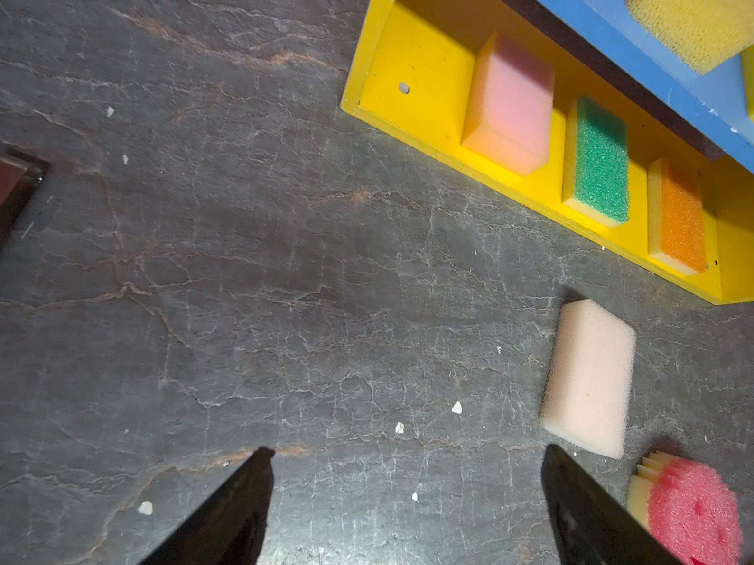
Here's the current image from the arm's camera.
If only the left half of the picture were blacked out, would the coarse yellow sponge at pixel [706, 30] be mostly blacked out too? No.
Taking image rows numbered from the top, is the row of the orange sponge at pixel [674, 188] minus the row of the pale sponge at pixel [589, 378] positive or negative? Negative.
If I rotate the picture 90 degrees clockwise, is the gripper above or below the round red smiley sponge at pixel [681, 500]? Above.
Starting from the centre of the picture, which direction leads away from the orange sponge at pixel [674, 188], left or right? Left.
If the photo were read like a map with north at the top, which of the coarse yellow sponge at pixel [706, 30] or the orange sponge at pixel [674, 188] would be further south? The orange sponge.
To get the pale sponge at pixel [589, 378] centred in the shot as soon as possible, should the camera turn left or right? Right.
